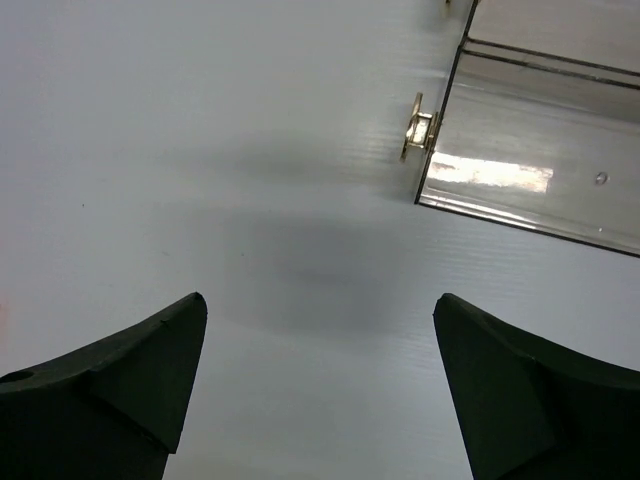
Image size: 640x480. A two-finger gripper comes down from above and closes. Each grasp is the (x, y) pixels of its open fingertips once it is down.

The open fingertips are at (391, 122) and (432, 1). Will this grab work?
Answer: No

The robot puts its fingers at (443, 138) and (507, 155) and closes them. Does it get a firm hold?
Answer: No

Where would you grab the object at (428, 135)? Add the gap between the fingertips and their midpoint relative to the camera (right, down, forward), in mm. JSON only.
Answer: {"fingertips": [[390, 124], [454, 138]], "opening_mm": 39, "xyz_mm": [57, -69, 237]}

